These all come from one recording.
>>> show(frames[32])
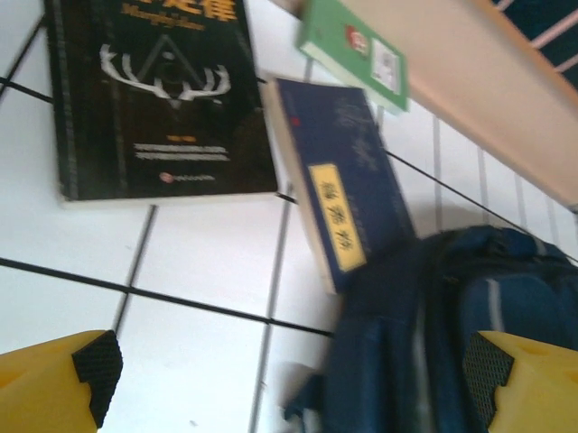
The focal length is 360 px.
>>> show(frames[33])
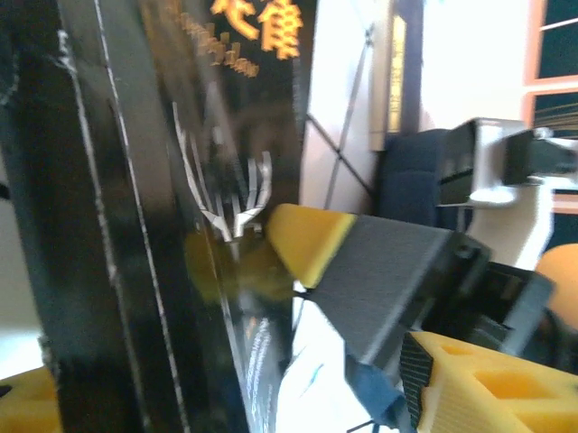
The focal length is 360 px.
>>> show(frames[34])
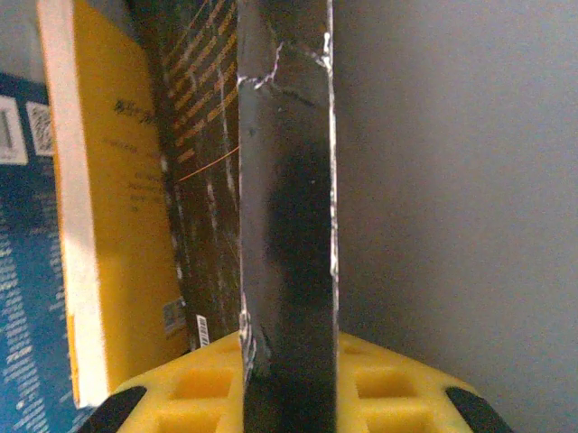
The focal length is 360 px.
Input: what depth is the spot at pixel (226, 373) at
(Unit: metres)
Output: 0.07 m
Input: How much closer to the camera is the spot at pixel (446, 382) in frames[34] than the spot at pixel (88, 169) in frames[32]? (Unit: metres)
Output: 0.14 m
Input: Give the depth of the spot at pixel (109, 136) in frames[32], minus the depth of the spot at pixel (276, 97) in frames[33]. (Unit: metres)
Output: 0.06 m
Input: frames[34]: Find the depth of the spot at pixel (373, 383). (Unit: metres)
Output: 0.07 m
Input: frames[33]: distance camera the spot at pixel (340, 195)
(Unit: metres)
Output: 0.26 m
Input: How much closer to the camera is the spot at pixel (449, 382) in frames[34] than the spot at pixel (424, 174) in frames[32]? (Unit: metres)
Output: 0.35 m
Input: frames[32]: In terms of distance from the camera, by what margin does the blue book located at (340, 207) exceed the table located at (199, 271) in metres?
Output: 0.07 m
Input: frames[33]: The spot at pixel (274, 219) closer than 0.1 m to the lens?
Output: No
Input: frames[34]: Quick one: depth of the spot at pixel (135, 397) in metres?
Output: 0.06 m
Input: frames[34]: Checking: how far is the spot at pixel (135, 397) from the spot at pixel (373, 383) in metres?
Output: 0.04 m
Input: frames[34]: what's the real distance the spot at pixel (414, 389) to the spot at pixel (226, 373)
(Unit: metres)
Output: 0.04 m
